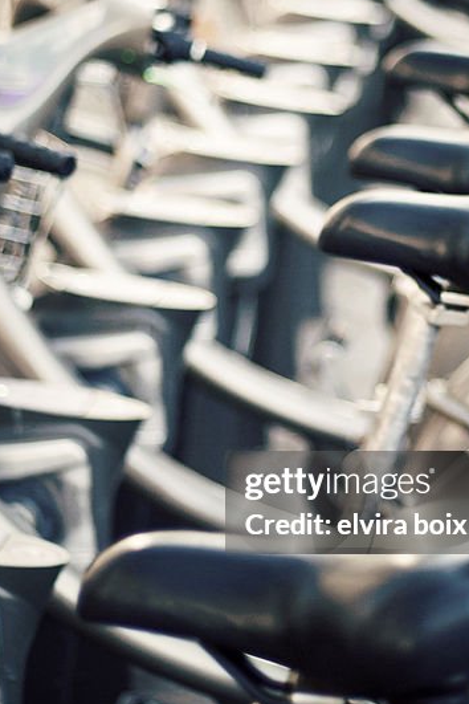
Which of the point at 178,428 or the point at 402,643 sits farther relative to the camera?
the point at 178,428

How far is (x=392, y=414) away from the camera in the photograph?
2.19m

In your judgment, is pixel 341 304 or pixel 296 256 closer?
pixel 296 256

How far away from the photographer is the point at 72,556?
266cm

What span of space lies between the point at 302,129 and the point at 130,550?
2763mm

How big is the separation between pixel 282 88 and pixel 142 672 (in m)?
1.62

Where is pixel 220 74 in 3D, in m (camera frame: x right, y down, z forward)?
(-0.03, -0.69, 4.42)

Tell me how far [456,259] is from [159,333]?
101 centimetres

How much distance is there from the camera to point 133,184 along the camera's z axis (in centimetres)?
363

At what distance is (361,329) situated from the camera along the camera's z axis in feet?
16.2

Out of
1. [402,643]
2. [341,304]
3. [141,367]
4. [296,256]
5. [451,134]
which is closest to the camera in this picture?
[402,643]

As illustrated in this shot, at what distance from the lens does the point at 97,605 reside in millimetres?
1357

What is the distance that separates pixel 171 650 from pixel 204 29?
2631 mm

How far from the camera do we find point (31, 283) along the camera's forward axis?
10.4 ft

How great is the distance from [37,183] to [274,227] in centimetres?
116

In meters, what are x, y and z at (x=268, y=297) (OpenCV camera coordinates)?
(0.08, -0.12, 4.05)

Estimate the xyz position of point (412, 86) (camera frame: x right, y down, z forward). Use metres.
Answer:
(0.32, -0.48, 3.19)

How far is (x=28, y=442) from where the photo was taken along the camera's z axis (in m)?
2.61

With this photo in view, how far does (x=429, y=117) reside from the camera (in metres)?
6.63

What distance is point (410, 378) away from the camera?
2.17m

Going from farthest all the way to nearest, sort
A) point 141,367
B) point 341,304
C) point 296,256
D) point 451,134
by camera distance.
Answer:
point 341,304, point 296,256, point 141,367, point 451,134

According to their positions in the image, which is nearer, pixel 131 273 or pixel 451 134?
pixel 451 134

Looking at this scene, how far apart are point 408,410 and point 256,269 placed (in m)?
1.56
